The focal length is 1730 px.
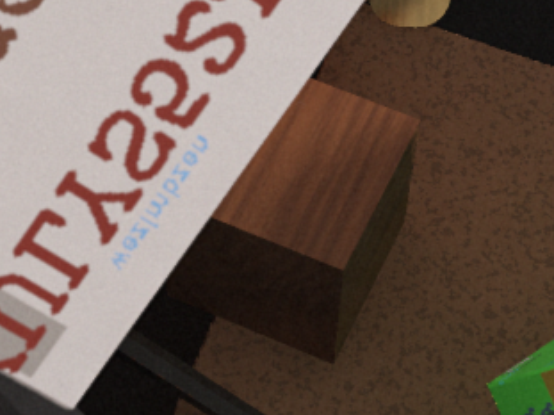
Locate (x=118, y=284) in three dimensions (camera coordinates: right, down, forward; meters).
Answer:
(-0.027, 0.013, 0.294)

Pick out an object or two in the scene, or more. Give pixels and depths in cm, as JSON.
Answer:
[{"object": "cube", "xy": [305, 223], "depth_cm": 46.9}]

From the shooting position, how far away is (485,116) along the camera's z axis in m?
0.553

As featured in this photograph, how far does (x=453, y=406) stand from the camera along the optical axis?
506 millimetres

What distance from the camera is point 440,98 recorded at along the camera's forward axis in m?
0.556

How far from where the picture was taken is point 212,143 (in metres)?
0.291

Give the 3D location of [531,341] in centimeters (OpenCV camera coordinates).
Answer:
(7.6, 4.0, 51.7)

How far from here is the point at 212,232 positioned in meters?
0.476

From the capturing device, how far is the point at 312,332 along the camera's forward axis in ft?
1.629

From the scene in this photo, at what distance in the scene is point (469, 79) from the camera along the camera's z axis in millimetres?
560

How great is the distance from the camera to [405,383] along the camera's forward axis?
1.670 ft
